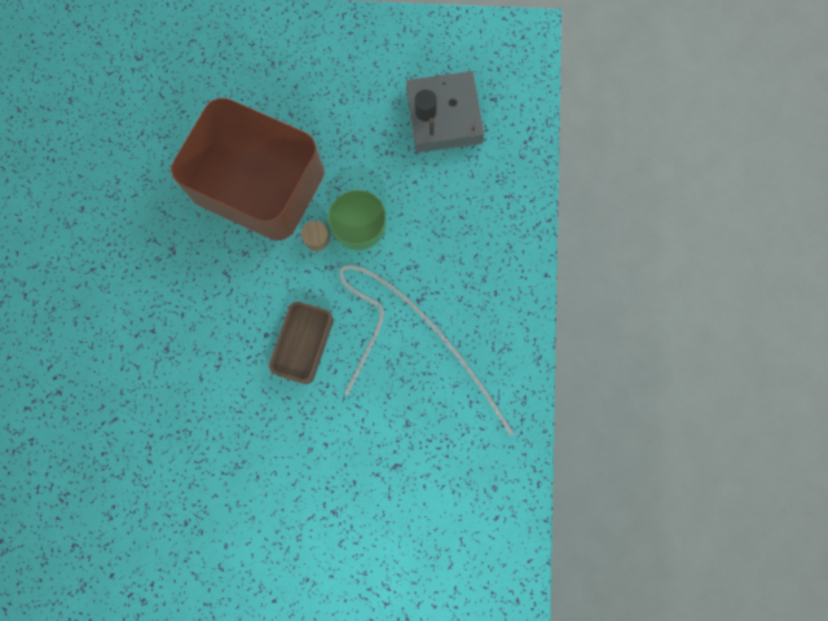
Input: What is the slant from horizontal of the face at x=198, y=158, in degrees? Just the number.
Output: 89
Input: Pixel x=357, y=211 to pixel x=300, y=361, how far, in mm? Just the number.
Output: 222
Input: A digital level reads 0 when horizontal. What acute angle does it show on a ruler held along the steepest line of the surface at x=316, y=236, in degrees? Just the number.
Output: 1
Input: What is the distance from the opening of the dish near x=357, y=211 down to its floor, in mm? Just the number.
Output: 22
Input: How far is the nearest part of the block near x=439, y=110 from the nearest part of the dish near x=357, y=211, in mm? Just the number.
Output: 94
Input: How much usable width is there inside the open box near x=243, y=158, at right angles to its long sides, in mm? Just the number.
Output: 133
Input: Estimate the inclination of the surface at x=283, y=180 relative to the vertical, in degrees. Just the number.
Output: 90
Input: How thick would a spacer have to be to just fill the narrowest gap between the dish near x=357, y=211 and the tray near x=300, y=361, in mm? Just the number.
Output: 93
